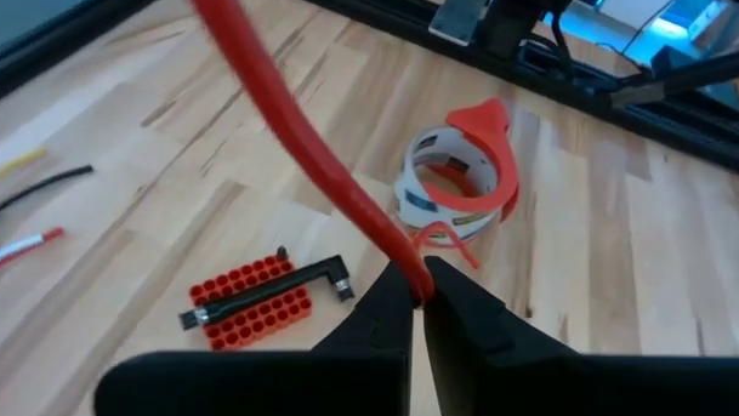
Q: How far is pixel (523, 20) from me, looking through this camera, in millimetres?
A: 421
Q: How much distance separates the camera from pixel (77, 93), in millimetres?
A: 327
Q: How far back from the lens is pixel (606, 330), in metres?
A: 0.300
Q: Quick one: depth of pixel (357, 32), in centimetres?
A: 46.2
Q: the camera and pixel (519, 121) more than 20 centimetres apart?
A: yes
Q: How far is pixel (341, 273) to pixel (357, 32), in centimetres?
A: 31.8
